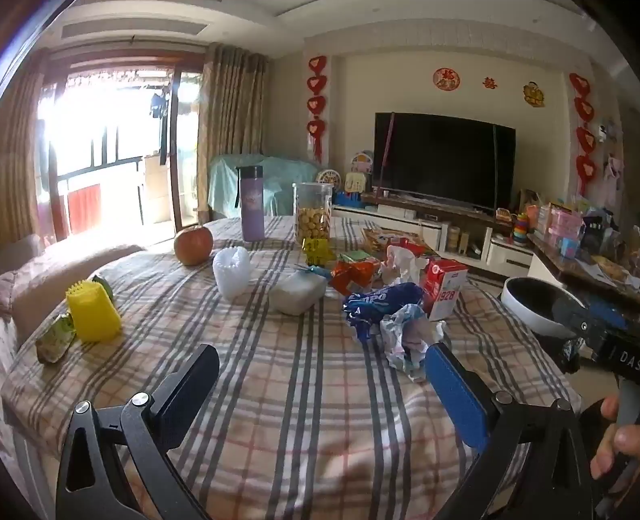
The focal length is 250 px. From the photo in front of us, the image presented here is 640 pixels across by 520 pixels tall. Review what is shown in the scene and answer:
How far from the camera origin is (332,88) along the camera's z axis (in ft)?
7.026

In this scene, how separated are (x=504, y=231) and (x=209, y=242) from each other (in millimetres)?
1886

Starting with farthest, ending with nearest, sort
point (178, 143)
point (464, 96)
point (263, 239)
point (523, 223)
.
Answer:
point (178, 143) > point (464, 96) > point (523, 223) > point (263, 239)

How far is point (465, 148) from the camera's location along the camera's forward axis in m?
1.553

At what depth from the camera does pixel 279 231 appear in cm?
72.4

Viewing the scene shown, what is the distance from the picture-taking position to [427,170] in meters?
1.805

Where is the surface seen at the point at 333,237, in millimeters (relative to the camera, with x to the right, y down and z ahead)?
(37, -61, 680)

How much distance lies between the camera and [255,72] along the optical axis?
232.1 cm

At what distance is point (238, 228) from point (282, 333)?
1.752ft

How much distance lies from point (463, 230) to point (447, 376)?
6.666 ft

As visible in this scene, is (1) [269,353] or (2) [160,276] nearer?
(1) [269,353]

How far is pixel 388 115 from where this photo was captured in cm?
182.3

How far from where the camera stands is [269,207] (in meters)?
2.004

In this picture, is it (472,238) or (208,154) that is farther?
(208,154)

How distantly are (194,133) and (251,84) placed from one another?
91.1 cm

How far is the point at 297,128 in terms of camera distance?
2577 mm

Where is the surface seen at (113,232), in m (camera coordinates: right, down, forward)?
(-2.931, -0.444, 2.624)

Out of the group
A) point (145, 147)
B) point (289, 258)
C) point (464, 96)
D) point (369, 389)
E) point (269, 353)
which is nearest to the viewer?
point (369, 389)

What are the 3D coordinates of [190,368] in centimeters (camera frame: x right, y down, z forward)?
(-4.9, 4.0, 7.9)

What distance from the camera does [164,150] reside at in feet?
8.895

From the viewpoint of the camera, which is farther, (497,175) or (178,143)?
(178,143)

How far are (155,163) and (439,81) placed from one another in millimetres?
3645

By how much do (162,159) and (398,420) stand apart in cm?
377.7
